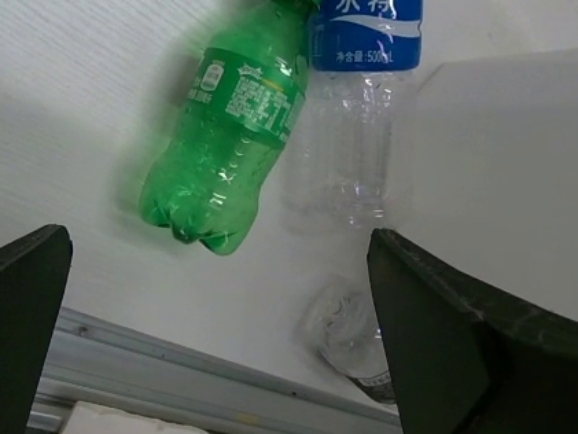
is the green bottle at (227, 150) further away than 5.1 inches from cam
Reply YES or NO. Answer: YES
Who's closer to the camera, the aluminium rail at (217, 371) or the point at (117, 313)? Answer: the point at (117, 313)
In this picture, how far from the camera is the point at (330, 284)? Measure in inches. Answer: 15.8 inches
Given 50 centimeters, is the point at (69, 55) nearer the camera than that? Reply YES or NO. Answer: YES
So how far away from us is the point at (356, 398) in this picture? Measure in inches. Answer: 17.7 inches
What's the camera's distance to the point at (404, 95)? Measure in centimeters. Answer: 39.0 centimeters
